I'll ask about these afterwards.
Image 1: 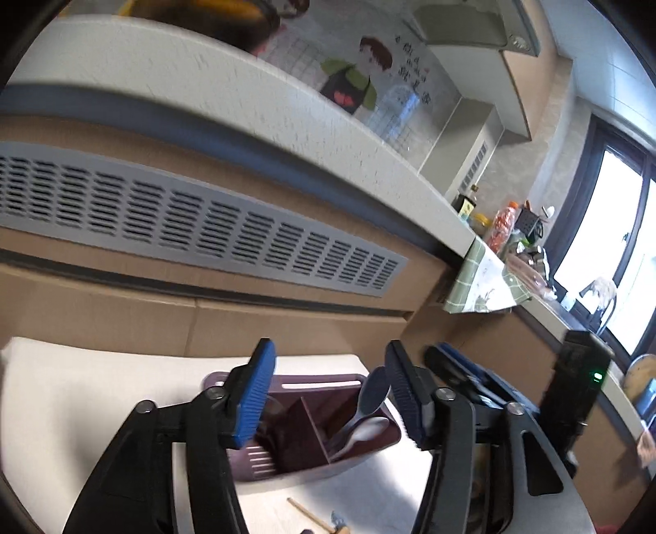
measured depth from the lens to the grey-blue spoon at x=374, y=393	25.1 centimeters
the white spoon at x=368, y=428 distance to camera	23.7 centimeters
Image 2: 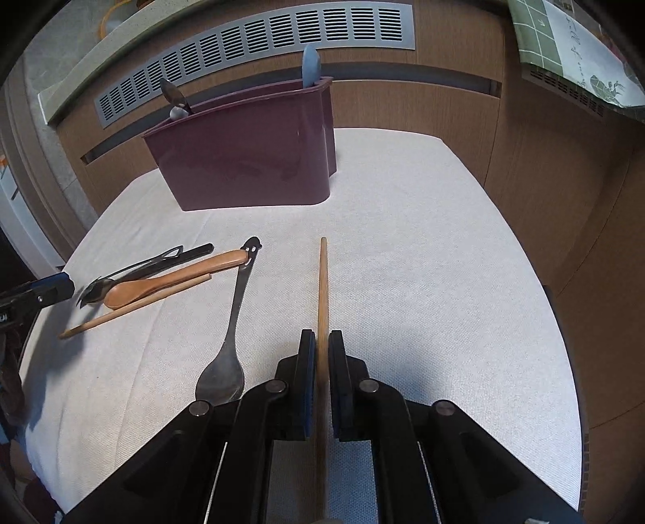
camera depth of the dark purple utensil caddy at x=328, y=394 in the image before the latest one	24.0 centimeters
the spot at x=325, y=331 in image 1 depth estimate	40.3 centimeters
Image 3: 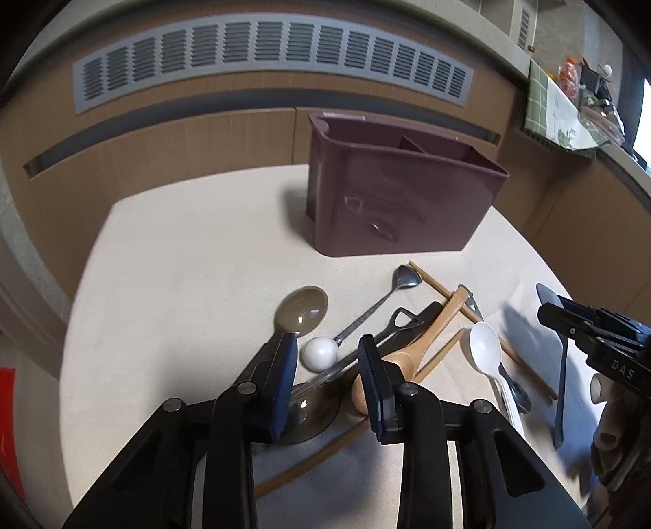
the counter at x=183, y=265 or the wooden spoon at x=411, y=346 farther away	the counter
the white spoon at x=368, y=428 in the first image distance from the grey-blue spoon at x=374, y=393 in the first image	4.0 centimeters
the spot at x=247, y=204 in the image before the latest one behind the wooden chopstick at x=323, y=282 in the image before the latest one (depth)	7.0 centimeters
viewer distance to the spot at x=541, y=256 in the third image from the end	69.9 centimeters
